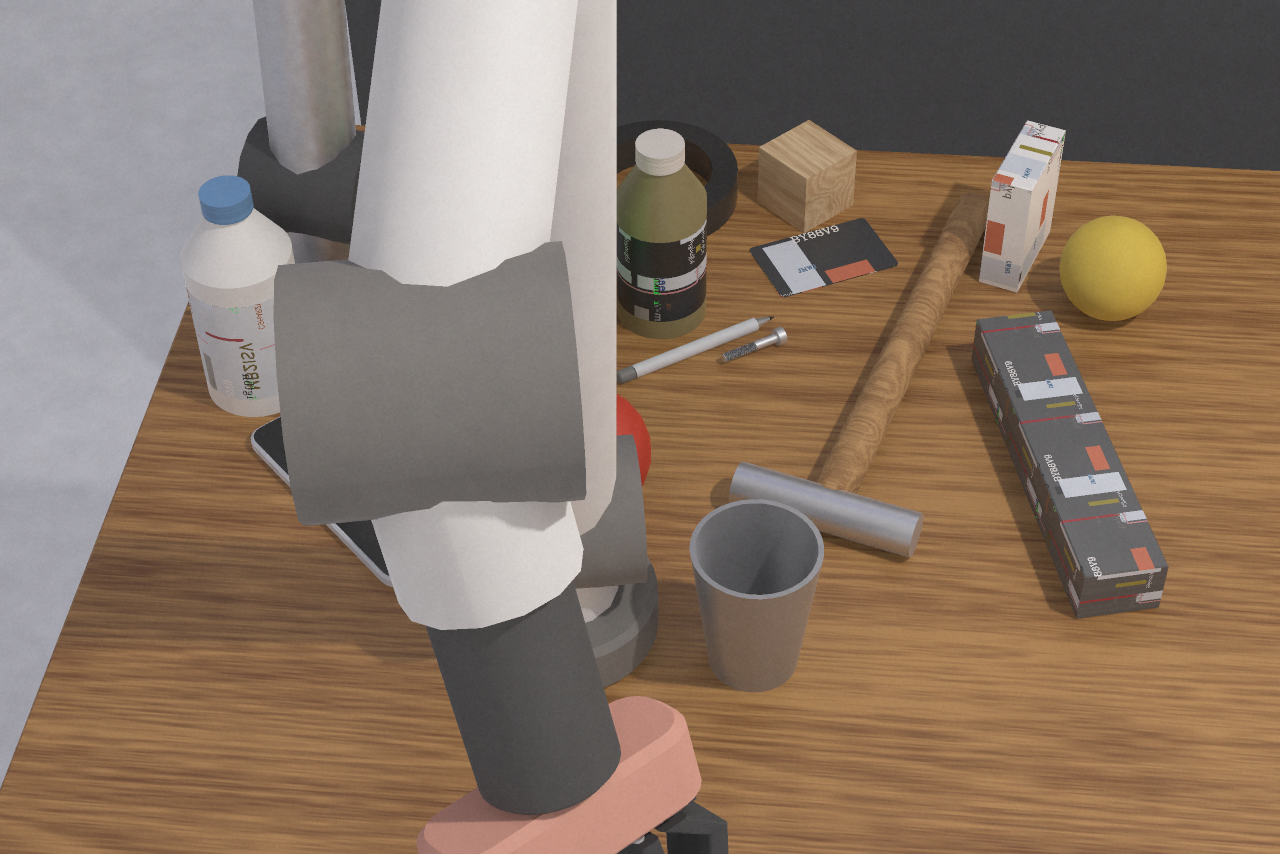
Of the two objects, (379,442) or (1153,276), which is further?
(1153,276)

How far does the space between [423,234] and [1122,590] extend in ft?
2.15

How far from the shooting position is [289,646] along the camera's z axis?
1.17 metres

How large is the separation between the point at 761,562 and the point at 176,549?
34.5 cm

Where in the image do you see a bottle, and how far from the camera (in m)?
(661, 240), 1.293 m

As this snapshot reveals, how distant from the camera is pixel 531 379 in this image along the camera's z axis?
1.995ft

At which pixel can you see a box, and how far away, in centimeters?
[1068,466], 121.4 centimeters

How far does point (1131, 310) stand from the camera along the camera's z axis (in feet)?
4.35

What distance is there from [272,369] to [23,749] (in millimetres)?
280

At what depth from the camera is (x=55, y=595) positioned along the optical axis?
238.6 centimetres

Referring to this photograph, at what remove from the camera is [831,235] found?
1.42 meters

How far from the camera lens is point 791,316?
4.476ft

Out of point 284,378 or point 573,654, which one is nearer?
point 284,378

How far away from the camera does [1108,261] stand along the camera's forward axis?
1310 mm

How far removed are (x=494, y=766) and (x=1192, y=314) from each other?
2.652 ft

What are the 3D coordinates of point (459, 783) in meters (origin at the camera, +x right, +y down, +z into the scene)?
(-0.095, 0.187, 1.106)

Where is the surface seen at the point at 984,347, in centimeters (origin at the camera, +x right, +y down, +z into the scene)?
(21.2, -4.9, 129.7)

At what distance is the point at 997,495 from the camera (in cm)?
124.8
